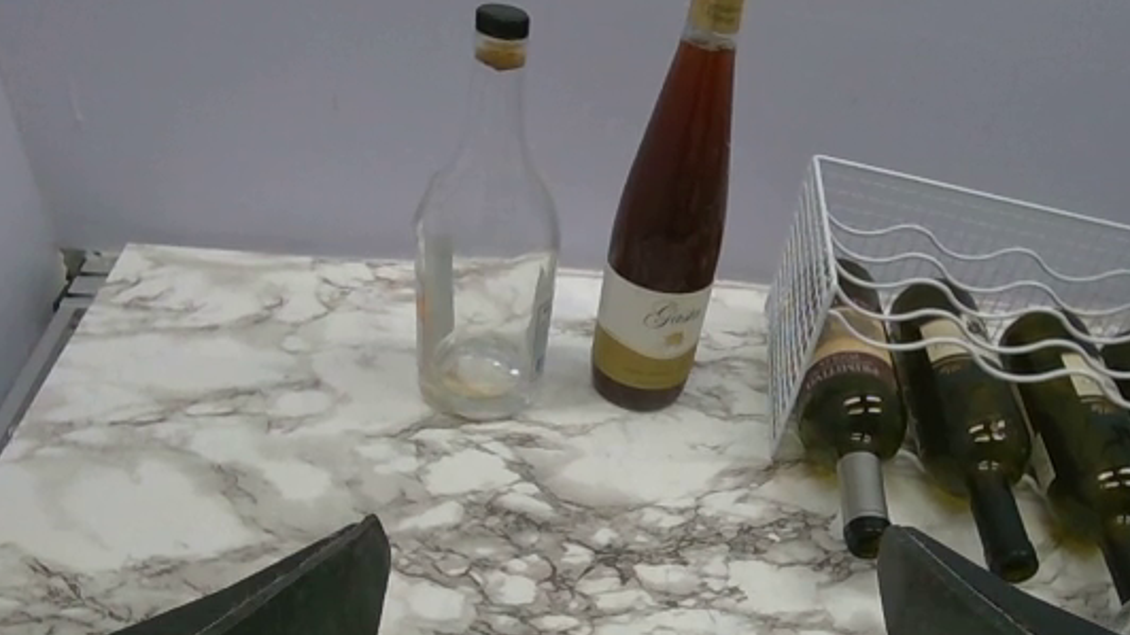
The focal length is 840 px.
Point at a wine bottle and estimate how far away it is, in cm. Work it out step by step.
Location: (674, 200)
Opposite edges: (639, 153), (726, 170)
Size in pixels = sqrt((726 - 639)^2 + (170 - 153)^2) = 89 px
Real size ≈ 5.5 cm
Depth = focal length * real size / size in pixels = 840 * 5.5 / 89 = 51.9 cm
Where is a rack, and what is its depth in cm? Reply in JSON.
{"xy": [1024, 258], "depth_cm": 68.2}
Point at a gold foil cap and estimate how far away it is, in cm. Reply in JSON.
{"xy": [708, 5], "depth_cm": 45.6}
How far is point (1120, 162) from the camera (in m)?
0.788
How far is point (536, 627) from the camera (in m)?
0.461
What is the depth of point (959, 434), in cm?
56.8
